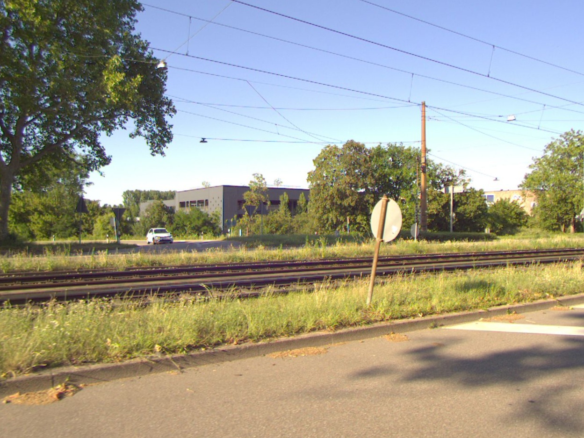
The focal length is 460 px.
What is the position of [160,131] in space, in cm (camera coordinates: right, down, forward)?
(-907, -583, 3093)

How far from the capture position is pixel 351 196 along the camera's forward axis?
5583 centimetres

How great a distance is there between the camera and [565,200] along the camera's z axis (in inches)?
2600

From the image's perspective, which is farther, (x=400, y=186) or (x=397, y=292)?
(x=400, y=186)

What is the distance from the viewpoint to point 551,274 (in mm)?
9314

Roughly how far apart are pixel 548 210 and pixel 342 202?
102ft

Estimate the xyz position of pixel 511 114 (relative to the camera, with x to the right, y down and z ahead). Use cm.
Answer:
(1541, -709, 3405)

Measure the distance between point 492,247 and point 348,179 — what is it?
3408 cm

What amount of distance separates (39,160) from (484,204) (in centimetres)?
5183

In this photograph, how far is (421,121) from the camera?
137 ft

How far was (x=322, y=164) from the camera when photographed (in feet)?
189

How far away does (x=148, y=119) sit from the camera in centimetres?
3028

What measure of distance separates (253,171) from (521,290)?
59.4 meters

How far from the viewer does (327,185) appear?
2223 inches

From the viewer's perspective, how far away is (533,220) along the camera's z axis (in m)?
72.9

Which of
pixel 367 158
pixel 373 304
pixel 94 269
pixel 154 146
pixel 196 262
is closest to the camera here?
pixel 373 304

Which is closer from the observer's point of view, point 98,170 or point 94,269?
point 94,269

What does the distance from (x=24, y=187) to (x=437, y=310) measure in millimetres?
30999

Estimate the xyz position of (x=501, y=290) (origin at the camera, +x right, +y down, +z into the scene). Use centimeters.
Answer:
(346, 113, 805)

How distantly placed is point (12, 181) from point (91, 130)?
234 inches

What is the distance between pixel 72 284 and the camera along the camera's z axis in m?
8.42

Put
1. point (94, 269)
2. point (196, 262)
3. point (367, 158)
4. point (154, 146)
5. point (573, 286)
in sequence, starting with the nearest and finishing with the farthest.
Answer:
point (573, 286) < point (94, 269) < point (196, 262) < point (154, 146) < point (367, 158)

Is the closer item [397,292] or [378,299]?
[378,299]
